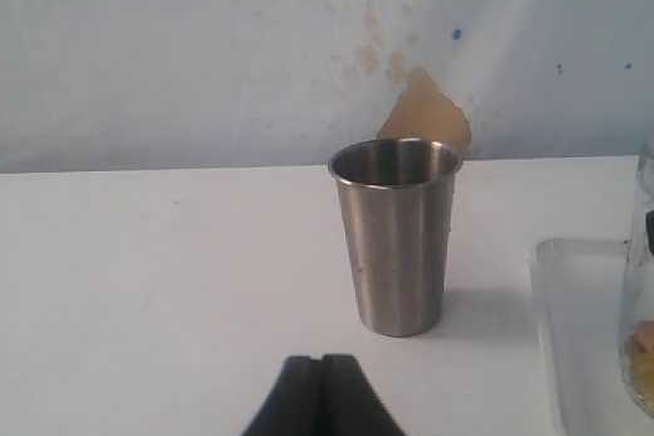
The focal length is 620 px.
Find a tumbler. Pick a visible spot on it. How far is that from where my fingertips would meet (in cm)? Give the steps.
Where the fingertips would meet: at (317, 389), depth ≈ 12.0 cm
Tumbler: at (396, 233), depth ≈ 37.1 cm
Ahead = object depth - fingertip depth = 37.1 - 12.0 = 25.1 cm
Right of the fingertips ≈ 5.1 cm
Down from the fingertips ≈ -2.6 cm
Distance = √(ahead² + right² + down²) = √(25.1² + 5.1² + (-2.6)²) = 25.7 cm
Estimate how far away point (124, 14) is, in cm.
72.0
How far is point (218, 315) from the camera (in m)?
0.47
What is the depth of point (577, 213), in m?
0.57
